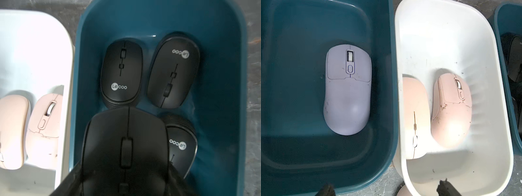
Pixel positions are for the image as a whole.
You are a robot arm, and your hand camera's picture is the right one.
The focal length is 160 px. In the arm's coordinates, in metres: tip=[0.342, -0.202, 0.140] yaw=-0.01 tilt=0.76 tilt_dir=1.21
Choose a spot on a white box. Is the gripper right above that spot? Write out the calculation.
White box: pixel (501, 141)
Going straight down, the gripper lands at: (368, 176)
Offset right in the picture: about 0.187 m
Offset up in the picture: about 0.032 m
Picture right, in the arm's axes = (cos(yaw), sin(yaw)) = (cos(-0.01), sin(-0.01)) = (1.000, -0.010)
Picture up, in the arm's axes = (-sin(yaw), cos(yaw)) = (0.010, 1.000)
Move = offset right * picture right + offset up * picture up = 0.187 * (1.000, -0.010) + 0.032 * (0.010, 1.000) = (0.187, 0.030) m
Goal = tip + move = (0.342, -0.202) + (0.187, 0.030) = (0.529, -0.172) m
Length of the move = sqrt(0.187^2 + 0.030^2) = 0.189 m
Lined up (within 0.02 m)? 0.189 >= 0.02, so no
